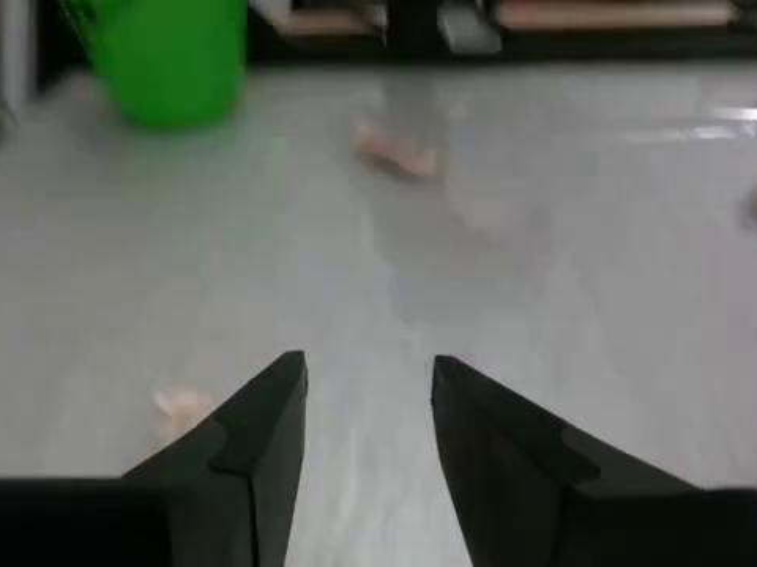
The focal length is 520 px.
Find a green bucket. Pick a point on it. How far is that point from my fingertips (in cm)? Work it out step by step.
Where the fingertips would meet: pixel (373, 373), depth ≈ 10.9 cm
Green bucket: pixel (163, 44), depth ≈ 36.6 cm
Forward = object depth − fingertip depth = 36.6 − 10.9 = 25.7 cm
Right of the fingertips ≈ -12.5 cm
Down from the fingertips ≈ -19.1 cm
Straight-line distance = √(forward² + right² + down²) = √(25.7² + (-12.5)² + (-19.1)²) = 34.4 cm
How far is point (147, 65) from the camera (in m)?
0.375
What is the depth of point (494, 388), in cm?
8.8
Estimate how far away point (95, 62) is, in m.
0.386
